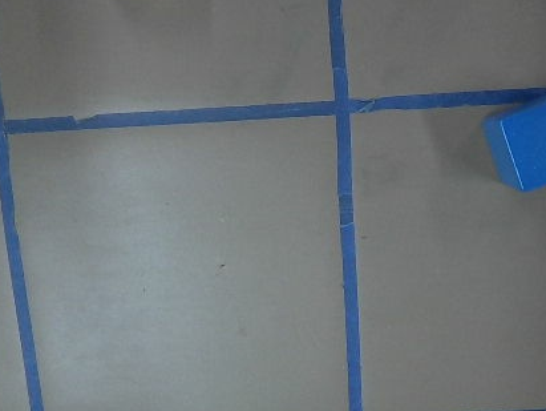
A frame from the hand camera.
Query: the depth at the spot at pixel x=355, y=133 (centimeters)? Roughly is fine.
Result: ~43 cm
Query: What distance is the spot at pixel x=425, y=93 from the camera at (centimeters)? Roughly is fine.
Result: ~42 cm
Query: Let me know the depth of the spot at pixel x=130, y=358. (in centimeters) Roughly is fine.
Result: ~48 cm
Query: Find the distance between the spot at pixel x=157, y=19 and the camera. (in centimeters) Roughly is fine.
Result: ~44 cm
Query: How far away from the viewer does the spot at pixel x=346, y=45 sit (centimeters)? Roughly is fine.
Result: ~42 cm
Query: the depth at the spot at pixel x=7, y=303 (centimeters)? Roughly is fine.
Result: ~48 cm
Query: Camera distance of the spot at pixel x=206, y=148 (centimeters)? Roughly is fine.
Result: ~45 cm
